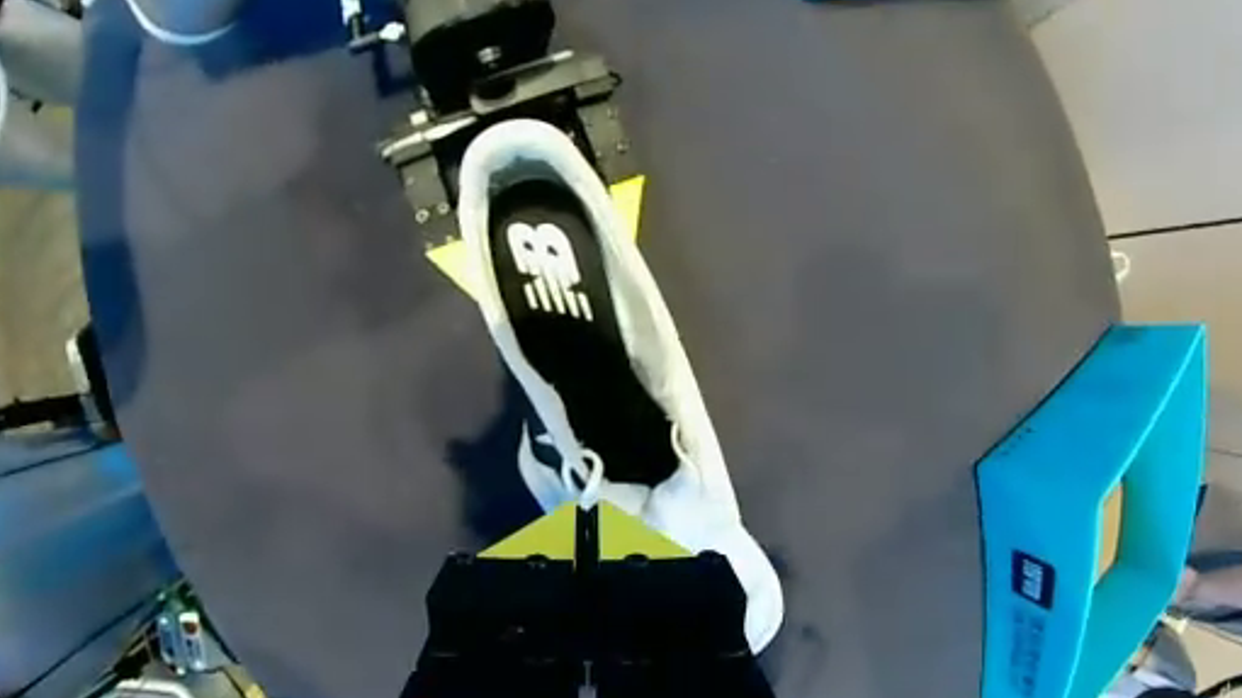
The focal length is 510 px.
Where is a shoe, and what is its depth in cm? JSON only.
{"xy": [579, 319], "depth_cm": 27.1}
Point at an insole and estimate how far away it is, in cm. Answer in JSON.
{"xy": [545, 254], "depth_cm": 26.6}
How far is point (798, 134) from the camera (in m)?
0.322
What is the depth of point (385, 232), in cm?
30.0
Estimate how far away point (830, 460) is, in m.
0.321
